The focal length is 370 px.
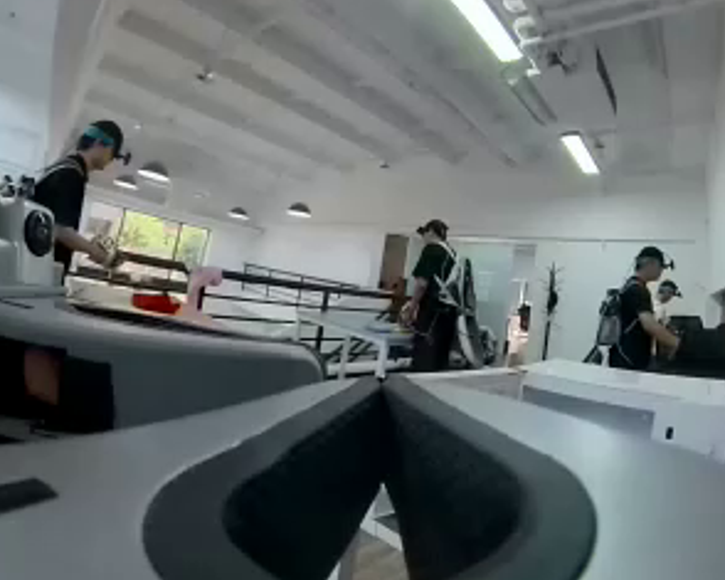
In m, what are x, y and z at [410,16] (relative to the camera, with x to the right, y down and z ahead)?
(0.410, -2.389, 2.677)

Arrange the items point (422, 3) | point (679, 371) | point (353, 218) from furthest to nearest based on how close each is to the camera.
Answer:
point (353, 218)
point (422, 3)
point (679, 371)

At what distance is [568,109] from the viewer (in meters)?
2.774

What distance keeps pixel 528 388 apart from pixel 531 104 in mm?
2931

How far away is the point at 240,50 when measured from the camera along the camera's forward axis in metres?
3.681

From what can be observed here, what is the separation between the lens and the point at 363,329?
11.313 ft

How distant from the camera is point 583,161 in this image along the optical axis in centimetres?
394.3

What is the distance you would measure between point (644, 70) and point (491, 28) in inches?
64.56

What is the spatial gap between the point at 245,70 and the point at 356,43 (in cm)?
182.4

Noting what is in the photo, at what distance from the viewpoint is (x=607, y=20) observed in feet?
5.006

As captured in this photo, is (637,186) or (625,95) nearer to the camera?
(625,95)

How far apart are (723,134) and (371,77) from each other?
3822 mm

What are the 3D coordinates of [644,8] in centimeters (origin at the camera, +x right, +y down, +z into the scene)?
(161.1, -149.4, 136.1)

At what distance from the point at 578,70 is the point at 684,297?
11.832 feet

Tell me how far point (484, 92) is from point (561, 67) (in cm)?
175.3

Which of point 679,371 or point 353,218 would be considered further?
point 353,218

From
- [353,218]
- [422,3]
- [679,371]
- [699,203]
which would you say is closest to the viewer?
[679,371]

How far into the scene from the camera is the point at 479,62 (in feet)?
10.554

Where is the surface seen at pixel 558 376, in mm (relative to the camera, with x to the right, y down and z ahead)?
(422, 204, 770)

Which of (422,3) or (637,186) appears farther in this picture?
(637,186)

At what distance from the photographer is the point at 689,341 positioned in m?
1.460

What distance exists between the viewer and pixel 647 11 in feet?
4.426

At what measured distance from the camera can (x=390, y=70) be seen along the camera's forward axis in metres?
3.453
